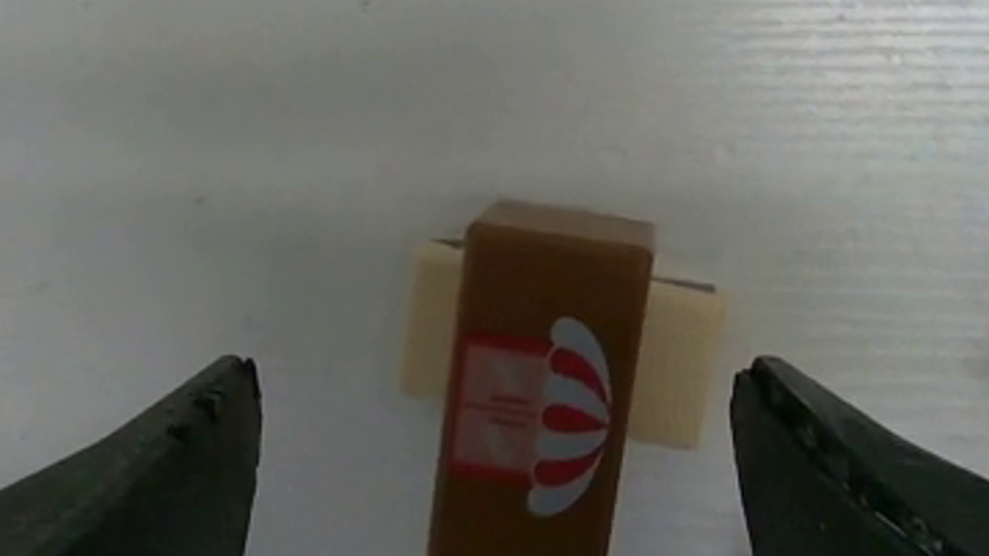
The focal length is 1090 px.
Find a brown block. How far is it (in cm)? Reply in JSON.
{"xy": [555, 287], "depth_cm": 17.3}
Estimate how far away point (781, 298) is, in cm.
21.0
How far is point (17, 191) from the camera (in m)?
0.230
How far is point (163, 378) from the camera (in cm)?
23.0
